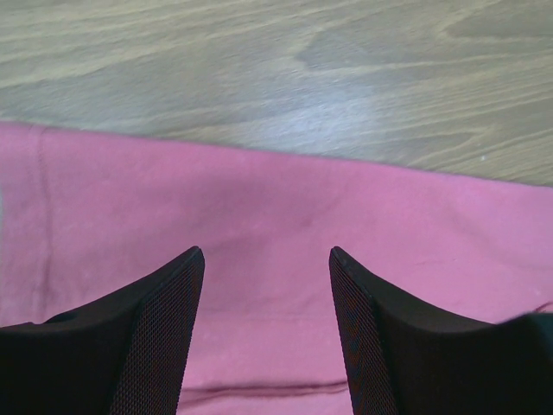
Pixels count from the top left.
The camera sees the point at (390,307) at a depth of 8.1 centimetres.
The depth of the point at (482,18) is 23.0 centimetres.
The camera depth at the point at (297,386) is 23.8 centimetres.
Between the point at (174,26) and the point at (340,181), the greater distance from the camera belongs to the point at (340,181).
